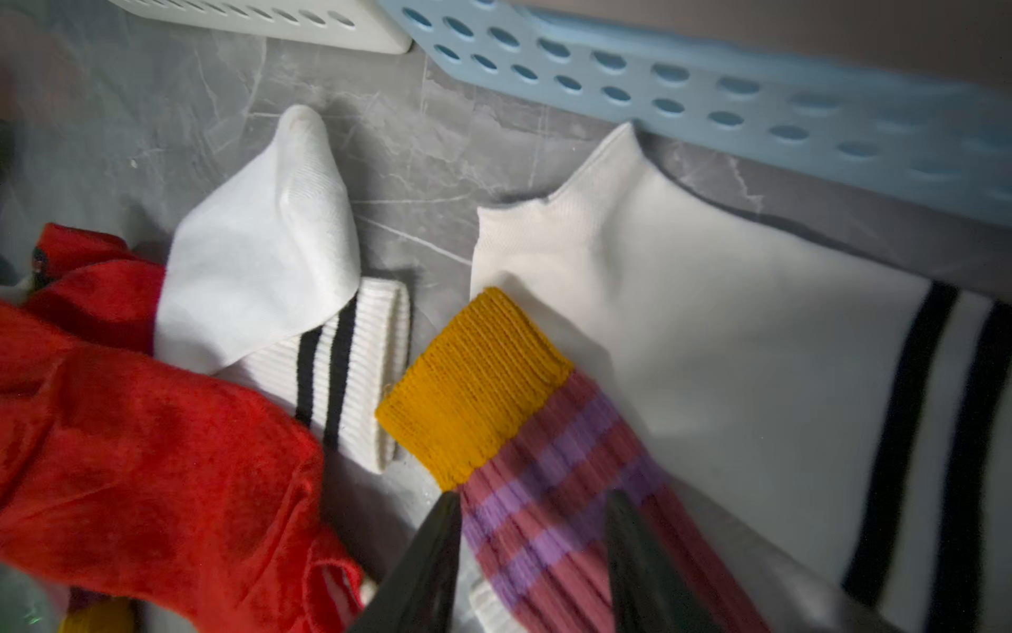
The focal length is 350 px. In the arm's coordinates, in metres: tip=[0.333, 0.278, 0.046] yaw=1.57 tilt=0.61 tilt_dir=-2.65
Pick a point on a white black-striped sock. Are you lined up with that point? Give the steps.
White black-striped sock: at (738, 341)
Spot straight below the gripper: (537, 490)
Gap right in the image: about 0.058 m
Gap up in the image: about 0.043 m
Image right, in the arm's axes = (cos(yaw), sin(yaw)) = (cos(1.57), sin(1.57)) = (0.001, 1.000)
Image up, in the arm's axes = (-sin(yaw), cos(yaw)) = (-1.000, 0.001)
Move = gap right * image right + gap up * image up = 0.058 * (0.001, 1.000) + 0.043 * (-1.000, 0.001) = (-0.043, 0.058) m
New position = tip + move = (0.333, 0.278) + (-0.043, 0.058) = (0.290, 0.336) m
Distance to move = sqrt((-0.043)^2 + 0.058^2) = 0.072 m
Lined up (within 0.02 m)? 0.072 >= 0.02, so no
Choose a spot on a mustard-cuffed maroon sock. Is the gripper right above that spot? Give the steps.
Mustard-cuffed maroon sock: at (509, 415)
Spot straight below the gripper: (537, 490)
Gap right in the image: about -0.010 m
Gap up in the image: about 0.020 m
Image right, in the arm's axes = (cos(yaw), sin(yaw)) = (cos(1.57), sin(1.57)) = (0.001, 1.000)
Image up, in the arm's axes = (-sin(yaw), cos(yaw)) = (-1.000, 0.001)
Move = gap right * image right + gap up * image up = -0.010 * (0.001, 1.000) + 0.020 * (-1.000, 0.001) = (-0.020, -0.010) m
New position = tip + move = (0.333, 0.278) + (-0.020, -0.010) = (0.313, 0.268) m
Distance to move = sqrt((-0.020)^2 + (-0.010)^2) = 0.022 m
Lined up (within 0.02 m)? 0.022 >= 0.02, so no
